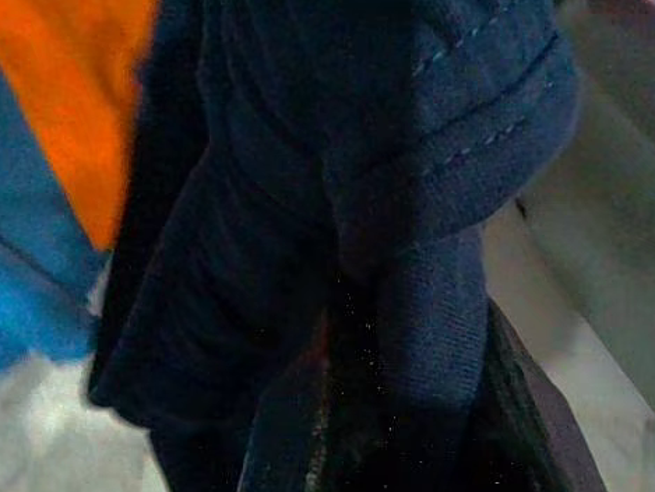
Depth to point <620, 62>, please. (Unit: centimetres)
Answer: 43.6 cm
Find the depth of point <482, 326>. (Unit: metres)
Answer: 0.066 m
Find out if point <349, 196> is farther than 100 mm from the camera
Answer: no
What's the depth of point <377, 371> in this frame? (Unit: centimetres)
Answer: 6.3 cm
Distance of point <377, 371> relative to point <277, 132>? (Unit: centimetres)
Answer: 4.4 cm
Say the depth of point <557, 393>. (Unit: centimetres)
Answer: 6.7 cm
